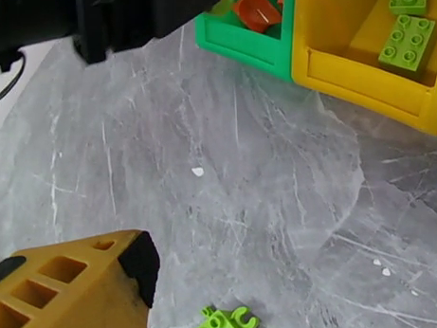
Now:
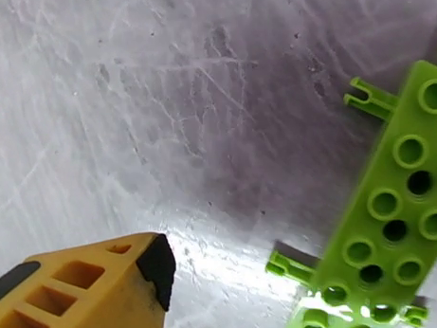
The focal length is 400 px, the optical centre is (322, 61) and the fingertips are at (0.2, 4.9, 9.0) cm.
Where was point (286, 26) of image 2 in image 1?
[269, 218]
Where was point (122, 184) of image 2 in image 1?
[178, 258]
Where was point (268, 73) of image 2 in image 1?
[255, 234]
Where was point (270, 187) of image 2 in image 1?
[238, 280]
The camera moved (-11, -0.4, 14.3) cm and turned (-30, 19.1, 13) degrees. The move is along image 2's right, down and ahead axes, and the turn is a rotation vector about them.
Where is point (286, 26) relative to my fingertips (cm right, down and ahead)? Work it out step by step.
Same point in image 1: (269, 218)
Lens distortion: small
Corrected for the turn = (269, 218) rotated by (30, -19.1, -13) degrees = (144, 29)
Disparity in x = 144 - 286 = -142 px
Pixels from centre = 144 - 322 = -178 px
Depth = (focal length * move right - pixels from centre * move ahead) / disparity = (400 * (-11) - (-178) * 14.3) / (-142) = (-4400 - (-2545.4)) / (-142) = -1854.6 / (-142) = 13.1 cm
Right of the camera = (x - centre x) * depth / focal length = (286 - 322) * 13.1 / 400 = -1.2 cm
Down from the camera = (y - centre y) * depth / focal length = (26 - 61) * 13.1 / 400 = -1.1 cm
From the fingertips = (right, down, depth) - fingertips = (-1.2, -1.1, 13.1) - (0.2, 4.9, 9.0) = (-1.4, -6.0, 4.1) cm
Between the fingers? no
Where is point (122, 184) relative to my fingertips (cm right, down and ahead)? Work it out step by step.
Same point in image 1: (178, 258)
Lens distortion: too large to triangulate
Depth by eye ≈ 13.2 cm
Right of the camera ≈ -7.6 cm
Down from the camera ≈ 4.7 cm
From the fingertips = (right, down, depth) - fingertips = (-7.6, 4.7, 13.2) - (0.2, 4.9, 9.0) = (-7.8, -0.2, 4.2) cm
Between the fingers? no
